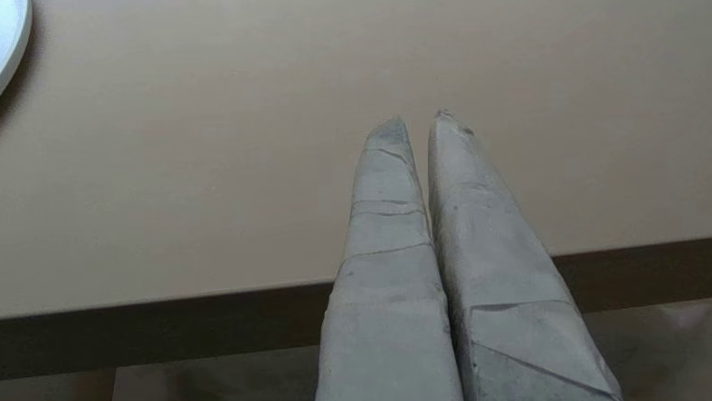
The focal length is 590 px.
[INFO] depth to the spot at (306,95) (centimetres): 27
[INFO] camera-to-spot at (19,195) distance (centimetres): 25
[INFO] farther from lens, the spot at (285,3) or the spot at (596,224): spot at (285,3)
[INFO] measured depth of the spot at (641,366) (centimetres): 61
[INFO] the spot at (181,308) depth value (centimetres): 22
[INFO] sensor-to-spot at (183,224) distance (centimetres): 24
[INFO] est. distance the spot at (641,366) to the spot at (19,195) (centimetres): 60
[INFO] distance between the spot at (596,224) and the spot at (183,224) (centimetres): 16
